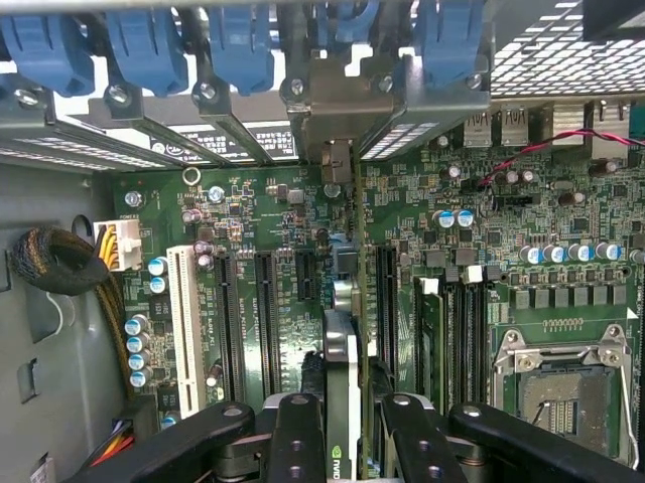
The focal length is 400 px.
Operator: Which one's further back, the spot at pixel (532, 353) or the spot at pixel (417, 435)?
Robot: The more distant is the spot at pixel (532, 353).
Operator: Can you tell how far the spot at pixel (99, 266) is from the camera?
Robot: It's about 162 mm away.
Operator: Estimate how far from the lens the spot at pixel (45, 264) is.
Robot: About 139 mm.
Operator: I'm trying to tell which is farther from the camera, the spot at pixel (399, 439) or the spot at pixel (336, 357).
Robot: The spot at pixel (336, 357), it's more distant.
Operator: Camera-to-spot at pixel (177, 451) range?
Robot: I'd say 82 mm.
